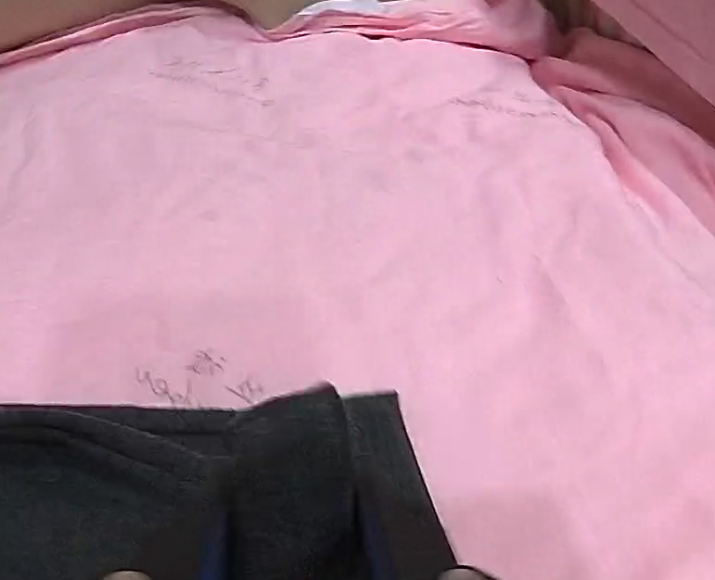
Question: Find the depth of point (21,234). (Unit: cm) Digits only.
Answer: 24.7

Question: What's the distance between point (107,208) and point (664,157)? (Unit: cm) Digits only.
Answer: 31.0

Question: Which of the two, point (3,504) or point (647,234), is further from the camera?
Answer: point (647,234)

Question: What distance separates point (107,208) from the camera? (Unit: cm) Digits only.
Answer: 25.9

